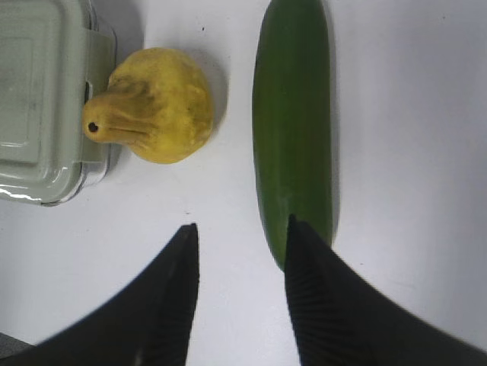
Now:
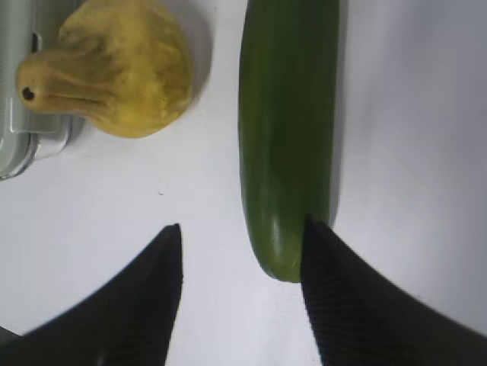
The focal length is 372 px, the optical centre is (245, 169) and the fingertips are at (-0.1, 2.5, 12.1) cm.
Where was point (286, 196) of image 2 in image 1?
[297, 202]
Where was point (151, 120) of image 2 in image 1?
[183, 147]
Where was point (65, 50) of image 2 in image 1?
[118, 93]
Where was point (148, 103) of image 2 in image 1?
[181, 133]
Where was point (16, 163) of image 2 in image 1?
[69, 189]
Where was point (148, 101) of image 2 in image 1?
[180, 132]
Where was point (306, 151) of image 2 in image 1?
[311, 164]
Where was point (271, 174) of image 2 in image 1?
[283, 185]
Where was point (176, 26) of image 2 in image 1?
[200, 72]
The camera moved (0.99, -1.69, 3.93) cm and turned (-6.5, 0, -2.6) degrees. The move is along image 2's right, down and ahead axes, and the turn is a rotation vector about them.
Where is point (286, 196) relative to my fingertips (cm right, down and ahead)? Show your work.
Match in image 1: (297, 202)
Lens distortion: small
Without the rotation = (297, 202) rotated by (6.5, 0, 2.6) degrees = (296, 162)
Disparity in y = 162 - 196 = -34 px
Pixels from centre = 162 - 169 = -7 px
Depth = (focal length * move down - pixels from centre * move ahead) / disparity = (372 * (-1.69) - (-7) * 3.93) / (-34) = (-628.68 - (-27.51)) / (-34) = -601.17 / (-34) = 17.7 cm
Right of the camera = (x - centre x) * depth / focal length = (286 - 245) * 17.7 / 372 = 2.0 cm
Down from the camera = (y - centre y) * depth / focal length = (196 - 169) * 17.7 / 372 = 1.3 cm
Offset = (right, down, depth) - fingertips = (2.0, 1.3, 17.7) - (-0.1, 2.5, 12.1) = (2.1, -1.2, 5.6) cm
Between the fingers? no
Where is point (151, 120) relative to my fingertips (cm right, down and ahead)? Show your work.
Match in image 1: (183, 147)
Lens distortion: small
Without the rotation = (183, 147) rotated by (6.5, 0, 2.6) degrees = (184, 101)
Disparity in x = 184 - 151 = 33 px
Pixels from centre = 184 - 245 = -61 px
Depth = (focal length * move right - pixels from centre * move ahead) / disparity = (372 * 0.99 - (-61) * 3.93) / 33 = (368.28 - (-239.73)) / 33 = 608.01 / 33 = 18.4 cm
Right of the camera = (x - centre x) * depth / focal length = (151 - 245) * 18.4 / 372 = -4.6 cm
Down from the camera = (y - centre y) * depth / focal length = (120 - 169) * 18.4 / 372 = -2.4 cm
Offset = (right, down, depth) - fingertips = (-4.6, -2.4, 18.4) - (-0.1, 2.5, 12.1) = (-4.5, -4.9, 6.3) cm
Between the fingers? no
